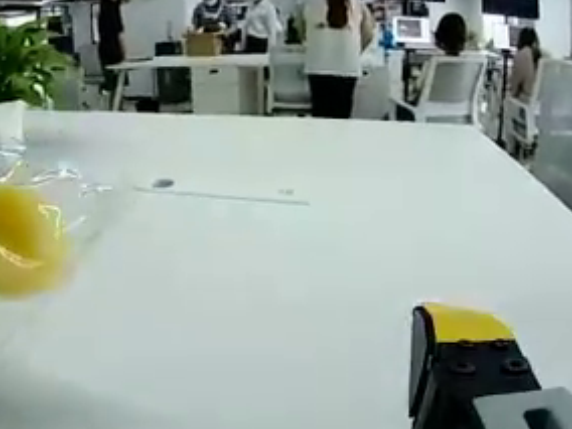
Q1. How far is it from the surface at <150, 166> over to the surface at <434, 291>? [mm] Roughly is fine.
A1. 595 mm.

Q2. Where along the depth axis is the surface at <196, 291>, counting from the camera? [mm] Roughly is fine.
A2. 426 mm.

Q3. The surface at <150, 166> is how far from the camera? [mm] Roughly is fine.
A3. 804 mm.

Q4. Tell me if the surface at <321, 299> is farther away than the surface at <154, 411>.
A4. Yes.

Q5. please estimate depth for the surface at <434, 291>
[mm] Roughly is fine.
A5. 433 mm.

